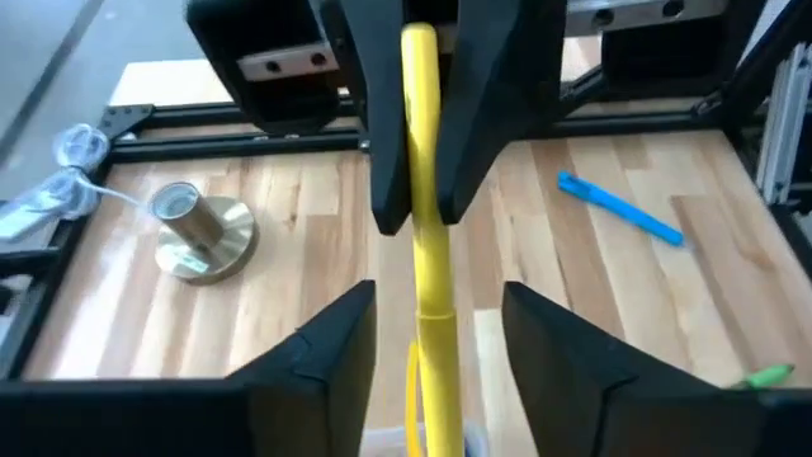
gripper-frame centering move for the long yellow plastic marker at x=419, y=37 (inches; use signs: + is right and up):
(-0.3, 2.6)
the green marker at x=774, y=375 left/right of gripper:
right
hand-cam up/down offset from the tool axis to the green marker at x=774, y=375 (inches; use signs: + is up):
-6.6
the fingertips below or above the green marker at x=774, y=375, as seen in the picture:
above
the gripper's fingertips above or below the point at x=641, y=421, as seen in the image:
above
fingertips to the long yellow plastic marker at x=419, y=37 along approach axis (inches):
0.7
